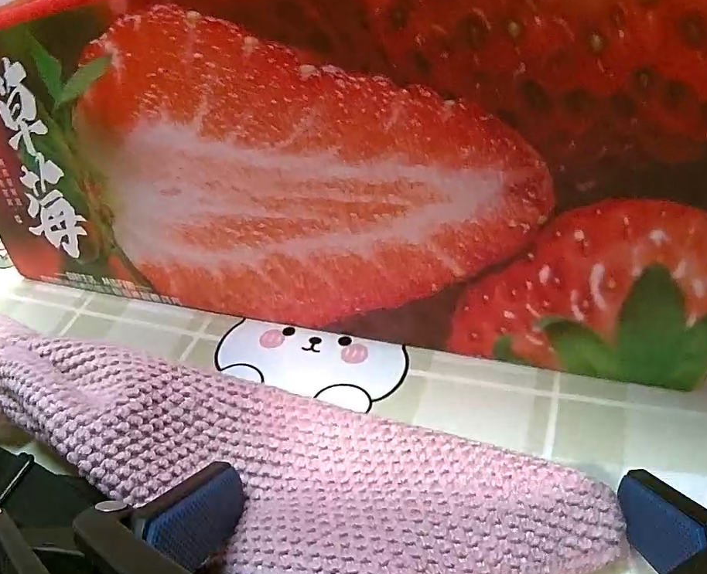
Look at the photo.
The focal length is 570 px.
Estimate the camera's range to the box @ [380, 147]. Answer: Close to 14.9 cm.
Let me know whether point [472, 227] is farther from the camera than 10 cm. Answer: yes
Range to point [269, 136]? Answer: 15.9 cm or so.
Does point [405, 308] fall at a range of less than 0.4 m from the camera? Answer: yes
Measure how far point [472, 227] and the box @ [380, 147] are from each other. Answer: About 3.4 cm, straight-line.
